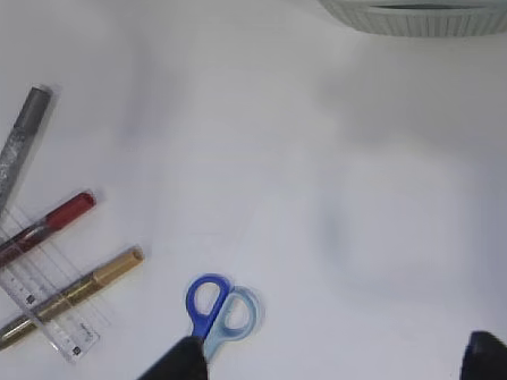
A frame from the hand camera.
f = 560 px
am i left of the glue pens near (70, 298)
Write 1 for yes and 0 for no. 0
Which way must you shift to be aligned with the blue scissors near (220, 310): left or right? left
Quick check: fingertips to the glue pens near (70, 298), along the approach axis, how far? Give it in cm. Looks like 24.6 centimeters.
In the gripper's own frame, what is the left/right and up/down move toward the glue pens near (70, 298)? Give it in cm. The alignment correction needed for the glue pens near (70, 298) in the tool frame is 17.9 centimeters left and 13.3 centimeters down.
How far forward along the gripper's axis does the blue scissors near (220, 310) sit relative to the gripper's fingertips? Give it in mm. 227 millimeters in the pointing direction.
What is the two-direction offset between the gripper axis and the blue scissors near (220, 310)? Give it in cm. It's 7.1 centimeters left and 13.2 centimeters down in the gripper's frame.
